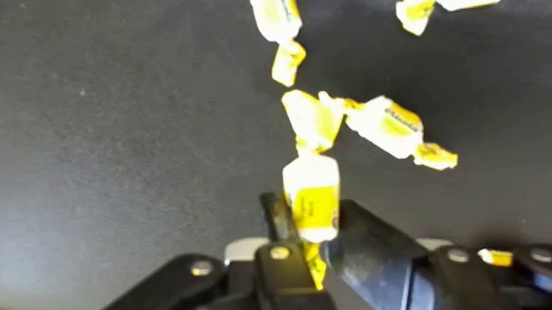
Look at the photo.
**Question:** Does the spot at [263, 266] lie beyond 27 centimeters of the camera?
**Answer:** No

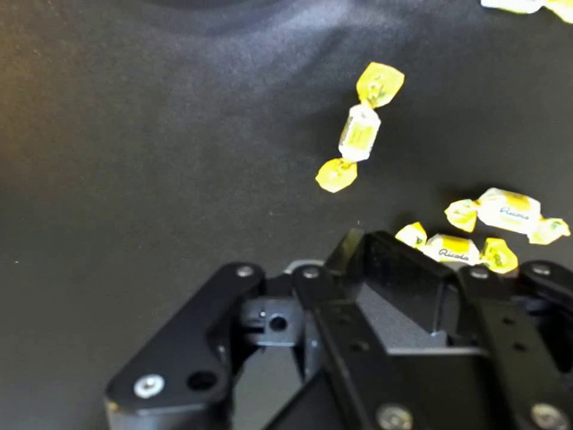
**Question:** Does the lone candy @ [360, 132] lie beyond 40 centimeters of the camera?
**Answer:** No

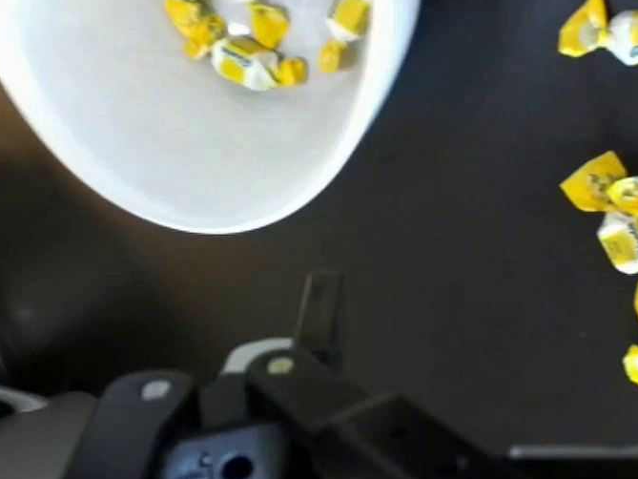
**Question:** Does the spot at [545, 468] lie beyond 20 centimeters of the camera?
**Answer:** No

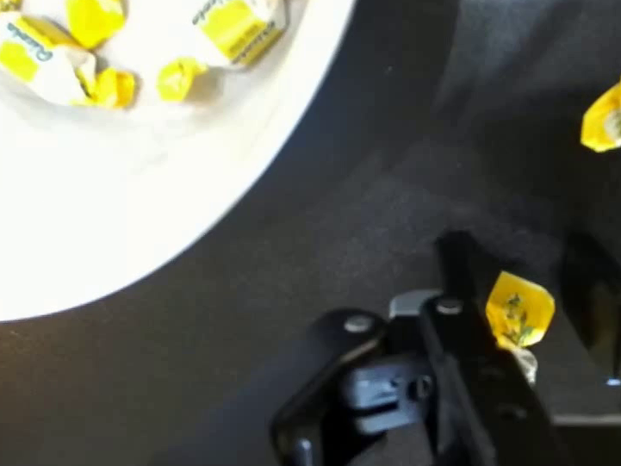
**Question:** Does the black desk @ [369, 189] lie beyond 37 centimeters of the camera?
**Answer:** No

